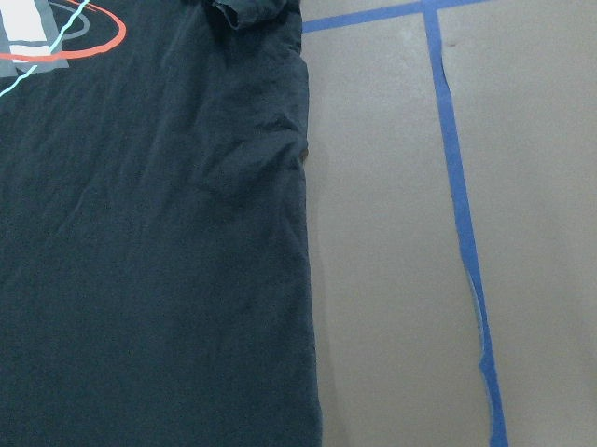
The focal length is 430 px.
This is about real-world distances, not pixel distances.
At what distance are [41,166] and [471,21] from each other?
0.346 metres

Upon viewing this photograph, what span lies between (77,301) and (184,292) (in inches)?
3.15

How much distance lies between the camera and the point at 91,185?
0.329 m

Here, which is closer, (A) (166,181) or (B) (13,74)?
(A) (166,181)

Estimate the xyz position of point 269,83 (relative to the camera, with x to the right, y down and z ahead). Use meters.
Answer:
(-0.023, -0.103, 0.321)

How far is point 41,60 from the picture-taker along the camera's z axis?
1.223 ft

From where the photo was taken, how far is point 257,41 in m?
0.329

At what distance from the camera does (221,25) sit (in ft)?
1.116

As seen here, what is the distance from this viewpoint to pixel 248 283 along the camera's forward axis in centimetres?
28.6

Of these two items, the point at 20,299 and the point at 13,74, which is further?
the point at 13,74

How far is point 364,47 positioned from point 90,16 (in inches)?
9.54

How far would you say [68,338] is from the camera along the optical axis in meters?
0.300

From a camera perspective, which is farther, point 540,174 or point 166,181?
point 166,181

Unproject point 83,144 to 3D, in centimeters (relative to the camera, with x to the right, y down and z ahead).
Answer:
(-17.1, -6.1, 34.0)

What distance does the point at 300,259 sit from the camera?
0.282 meters

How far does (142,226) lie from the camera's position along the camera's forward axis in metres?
0.312

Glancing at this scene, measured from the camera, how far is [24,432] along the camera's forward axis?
0.287 meters

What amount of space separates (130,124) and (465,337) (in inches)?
11.21

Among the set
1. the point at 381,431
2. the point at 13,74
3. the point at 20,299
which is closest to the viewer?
the point at 381,431

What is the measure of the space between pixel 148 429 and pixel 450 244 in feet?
0.736

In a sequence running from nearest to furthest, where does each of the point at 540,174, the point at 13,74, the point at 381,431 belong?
the point at 381,431 < the point at 540,174 < the point at 13,74

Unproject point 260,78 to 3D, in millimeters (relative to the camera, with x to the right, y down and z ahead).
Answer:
(-29, -108, 323)

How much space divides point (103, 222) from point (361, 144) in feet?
0.647
